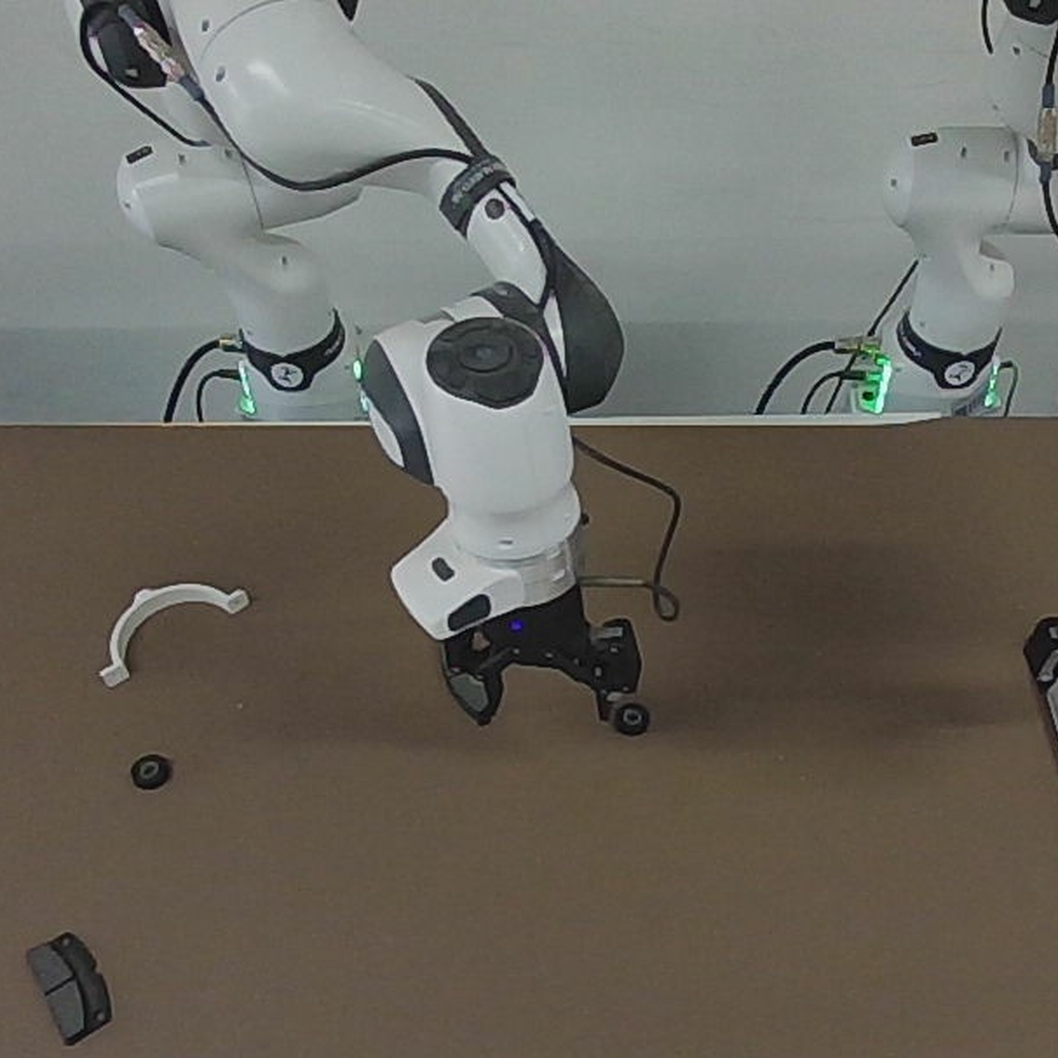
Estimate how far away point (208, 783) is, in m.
0.965
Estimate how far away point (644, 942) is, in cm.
88.4
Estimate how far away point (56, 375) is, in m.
1.939
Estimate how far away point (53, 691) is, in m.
1.017
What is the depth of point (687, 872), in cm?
92.1
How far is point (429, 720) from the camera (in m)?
1.008
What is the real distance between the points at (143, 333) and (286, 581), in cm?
102.8
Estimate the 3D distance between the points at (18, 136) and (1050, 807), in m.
1.672
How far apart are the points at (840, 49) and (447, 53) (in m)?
0.561
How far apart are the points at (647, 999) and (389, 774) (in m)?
0.306
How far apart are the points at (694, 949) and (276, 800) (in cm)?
39.3
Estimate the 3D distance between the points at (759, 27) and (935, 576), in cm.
88.3
